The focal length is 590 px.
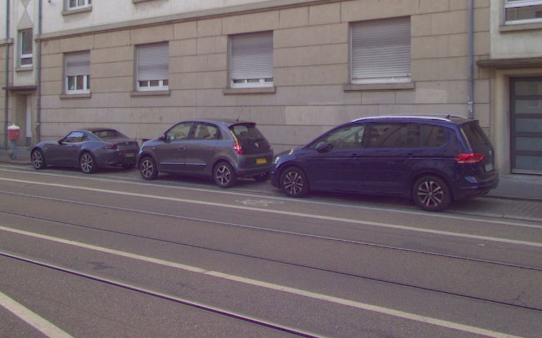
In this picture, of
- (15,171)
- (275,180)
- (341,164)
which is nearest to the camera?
(341,164)

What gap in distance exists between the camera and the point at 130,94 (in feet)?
66.4

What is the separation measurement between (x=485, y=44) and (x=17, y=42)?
19161 millimetres

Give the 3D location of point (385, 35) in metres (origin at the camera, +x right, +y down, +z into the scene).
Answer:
(2.96, -3.37, 15.24)

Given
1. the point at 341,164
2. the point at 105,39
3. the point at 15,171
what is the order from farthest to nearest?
the point at 105,39 > the point at 15,171 > the point at 341,164

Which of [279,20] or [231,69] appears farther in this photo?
[231,69]

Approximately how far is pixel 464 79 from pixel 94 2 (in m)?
13.8

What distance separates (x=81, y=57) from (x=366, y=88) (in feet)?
39.4

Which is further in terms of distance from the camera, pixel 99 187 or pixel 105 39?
pixel 105 39

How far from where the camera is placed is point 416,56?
14631mm

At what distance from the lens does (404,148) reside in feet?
35.7

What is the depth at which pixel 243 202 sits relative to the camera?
11.3m

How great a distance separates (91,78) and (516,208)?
51.7 feet

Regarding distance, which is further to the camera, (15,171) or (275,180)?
(15,171)

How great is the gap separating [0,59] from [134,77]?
8570 mm

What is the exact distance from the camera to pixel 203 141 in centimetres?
1380

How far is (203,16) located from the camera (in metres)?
18.2

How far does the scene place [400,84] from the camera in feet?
48.7

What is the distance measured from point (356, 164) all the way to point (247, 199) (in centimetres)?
220

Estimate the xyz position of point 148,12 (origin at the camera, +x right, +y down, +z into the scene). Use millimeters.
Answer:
(-4244, -5276, 19722)

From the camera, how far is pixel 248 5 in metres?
17.2

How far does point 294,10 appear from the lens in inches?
646

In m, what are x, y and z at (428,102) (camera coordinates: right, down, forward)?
(3.79, -1.57, 14.56)
